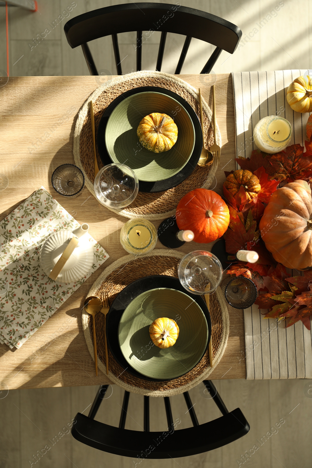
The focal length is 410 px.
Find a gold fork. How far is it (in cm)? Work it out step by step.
Pixel: (104, 312)
Endpoints: (105, 292), (107, 375)
Apparent size = sqrt((107 - 105)^2 + (375 - 292)^2) = 83 px
Physical size: about 20.8 cm
Distance = focal length * physical size / apparent size = 410 * 20.8 / 83 = 102.7 cm
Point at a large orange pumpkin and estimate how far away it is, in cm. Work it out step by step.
Pixel: (203, 214)
Endpoints: (184, 195), (222, 235)
Apparent size = sqrt((222 - 184)^2 + (235 - 195)^2) = 55 px
Physical size: about 13.4 cm
Distance = focal length * physical size / apparent size = 410 * 13.4 / 55 = 99.9 cm
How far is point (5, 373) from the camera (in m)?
1.034
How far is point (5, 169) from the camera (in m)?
1.058
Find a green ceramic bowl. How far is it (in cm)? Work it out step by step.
Pixel: (143, 341)
Endpoints: (157, 378), (169, 289)
Apparent size = sqrt((169 - 157)^2 + (378 - 289)^2) = 90 px
Physical size: about 22.4 cm
Distance = focal length * physical size / apparent size = 410 * 22.4 / 90 = 102.0 cm
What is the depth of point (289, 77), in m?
1.138
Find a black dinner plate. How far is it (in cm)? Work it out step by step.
Pixel: (127, 301)
Endpoints: (108, 344), (179, 282)
Apparent size = sqrt((179 - 108)^2 + (344 - 282)^2) = 94 px
Physical size: about 23.5 cm
Distance = focal length * physical size / apparent size = 410 * 23.5 / 94 = 102.5 cm
